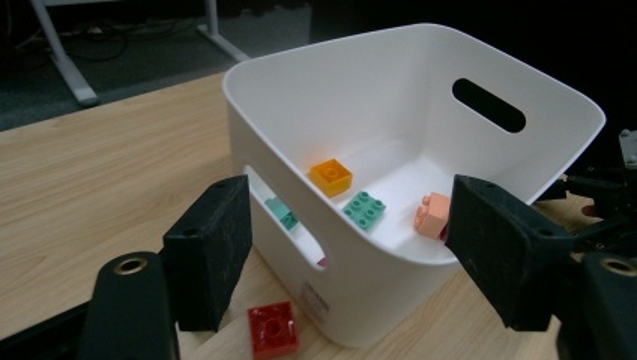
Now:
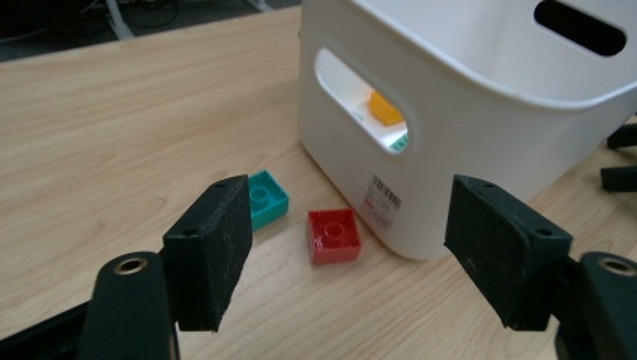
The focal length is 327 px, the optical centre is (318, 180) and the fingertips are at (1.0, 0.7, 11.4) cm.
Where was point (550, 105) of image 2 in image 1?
[433, 266]
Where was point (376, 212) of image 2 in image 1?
[311, 307]
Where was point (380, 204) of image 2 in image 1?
[314, 303]
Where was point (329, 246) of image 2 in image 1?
[268, 345]
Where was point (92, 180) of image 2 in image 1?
[18, 291]
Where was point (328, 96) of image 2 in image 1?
[258, 204]
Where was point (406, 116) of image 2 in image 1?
[321, 244]
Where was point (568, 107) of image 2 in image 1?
[444, 263]
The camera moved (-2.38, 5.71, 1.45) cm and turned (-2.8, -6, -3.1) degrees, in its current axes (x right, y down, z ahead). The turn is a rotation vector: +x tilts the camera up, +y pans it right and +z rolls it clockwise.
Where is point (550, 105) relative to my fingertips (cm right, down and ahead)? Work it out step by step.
Match in image 1: (433, 266)
Lens distortion: small
Without the rotation = (433, 266) rotated by (2.8, 6, 3.1) degrees = (467, 260)
Shift in y = 260 - 105 = 155 px
Pixels from centre = 260 - 180 = 80 px
Depth = (focal length × move down - pixels from centre × move ahead) / shift = (327 × 5.71 - 80 × 1.45) / 155 = (1867.17 - 116) / 155 = 1751.17 / 155 = 11.3 cm
Right of the camera = (x - centre x) × depth / focal length = (550 - 318) × 11.3 / 327 = 8.0 cm
Down from the camera = (y - centre y) × depth / focal length = (105 - 180) × 11.3 / 327 = -2.6 cm
From the fingertips = (right, down, depth) - fingertips = (8.0, -2.6, 11.3) - (1.0, 0.7, 11.4) = (7.0, -3.3, -0.1) cm
Would the fingertips close on that exact spot? no
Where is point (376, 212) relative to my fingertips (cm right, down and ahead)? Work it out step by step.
Match in image 1: (311, 307)
Lens distortion: small
Without the rotation = (311, 307) rotated by (2.8, 6, 3.1) degrees = (339, 290)
Shift in y = 290 - 212 = 78 px
Pixels from centre = 290 - 180 = 110 px
Depth = (focal length × move down - pixels from centre × move ahead) / shift = (327 × 5.71 - 110 × 1.45) / 78 = (1867.17 - 159.5) / 78 = 1707.67 / 78 = 21.9 cm
Right of the camera = (x - centre x) × depth / focal length = (376 - 318) × 21.9 / 327 = 3.9 cm
Down from the camera = (y - centre y) × depth / focal length = (212 - 180) × 21.9 / 327 = 2.1 cm
From the fingertips = (right, down, depth) - fingertips = (3.9, 2.1, 21.9) - (1.0, 0.7, 11.4) = (2.9, 1.4, 10.5) cm
Would the fingertips close on that exact spot? no
